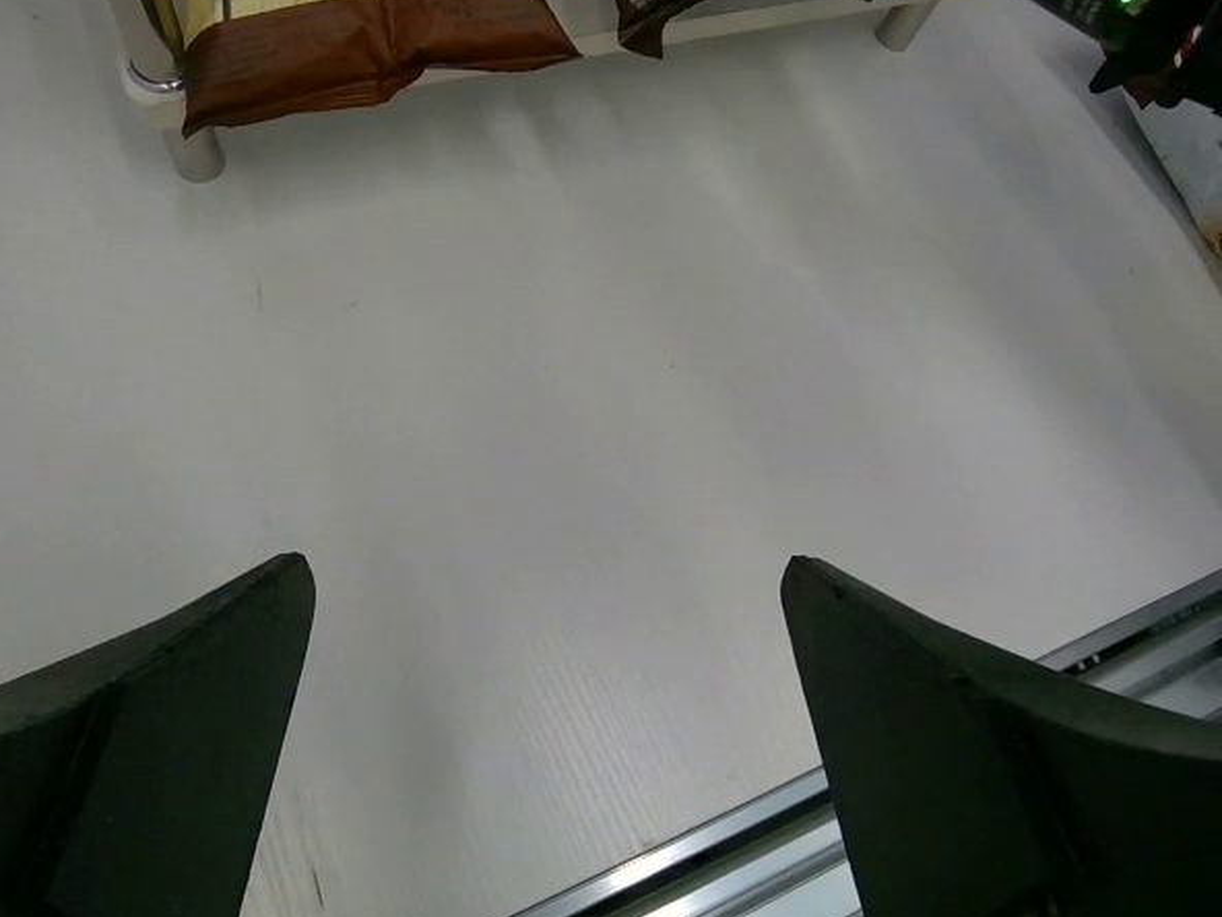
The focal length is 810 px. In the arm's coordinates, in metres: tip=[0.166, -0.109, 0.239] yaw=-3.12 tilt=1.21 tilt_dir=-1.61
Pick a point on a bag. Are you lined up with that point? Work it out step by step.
Bag: pixel (283, 40)
Where the gripper would land if lowered straight down: (470, 680)
Error right in the image ≈ -0.098 m
Error up in the image ≈ 0.250 m
Image right, in the arm's axes = (cos(yaw), sin(yaw)) = (cos(-3.12), sin(-3.12)) = (-1.000, -0.022)
Image up, in the arm's axes = (-sin(yaw), cos(yaw)) = (0.022, -1.000)
Move = error right × image right + error up × image up = -0.098 × (-1.000, -0.022) + 0.250 × (0.022, -1.000) = (0.104, -0.248) m
Target = tip + move = (0.166, -0.109) + (0.104, -0.248) = (0.270, -0.357) m
Length of the move = √(0.104² + (-0.248)²) = 0.269 m
Lined up (within 0.02 m)? 0.269 ≥ 0.02, so no
